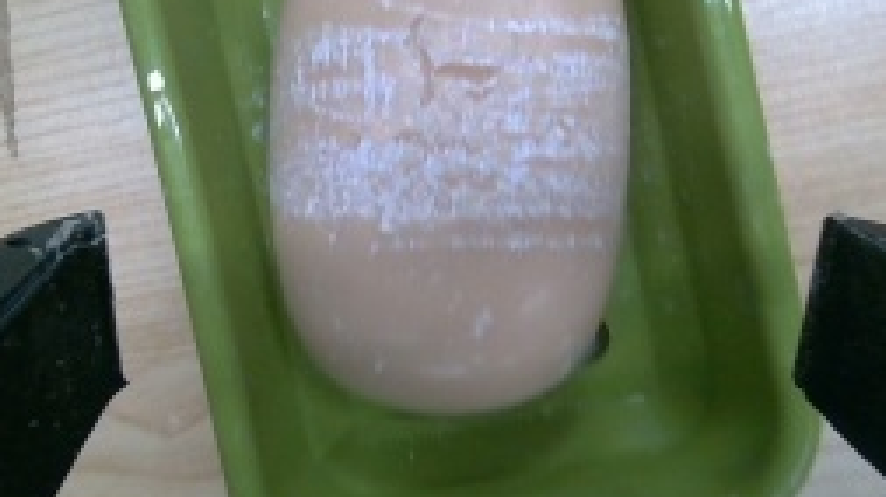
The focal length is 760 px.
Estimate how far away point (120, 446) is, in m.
0.17
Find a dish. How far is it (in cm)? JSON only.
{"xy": [162, 145], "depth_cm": 12.3}
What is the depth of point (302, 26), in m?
0.12
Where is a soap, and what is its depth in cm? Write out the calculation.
Pixel: (446, 131)
Opposite edges: (271, 131), (628, 131)
Apparent span = 628 − 271 = 357 px
Actual span ≈ 5.5 cm
Distance from the camera = focal length × actual span ÷ apparent span = 760 × 5.5 ÷ 357 = 11.7 cm
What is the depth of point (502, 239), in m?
0.11
